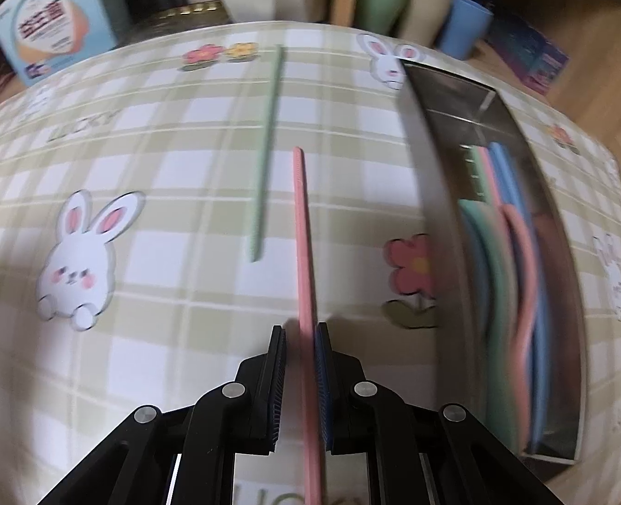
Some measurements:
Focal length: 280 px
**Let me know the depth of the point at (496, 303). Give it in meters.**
Approximately 0.121m.

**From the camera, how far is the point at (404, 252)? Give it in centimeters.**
I'd say 15.1cm.

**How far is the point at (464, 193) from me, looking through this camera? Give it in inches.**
I'd estimate 6.8in.

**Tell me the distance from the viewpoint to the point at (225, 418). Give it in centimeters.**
It's 6.1cm away.

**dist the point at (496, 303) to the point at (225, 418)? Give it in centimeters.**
Around 13.2cm.

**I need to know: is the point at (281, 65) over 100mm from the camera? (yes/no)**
Yes.

